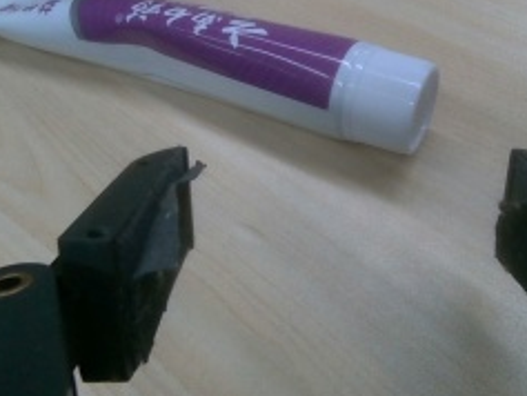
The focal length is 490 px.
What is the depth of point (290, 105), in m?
0.141
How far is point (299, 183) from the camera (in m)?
0.154
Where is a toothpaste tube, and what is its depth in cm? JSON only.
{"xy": [321, 81], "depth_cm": 13.3}
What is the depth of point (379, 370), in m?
0.122
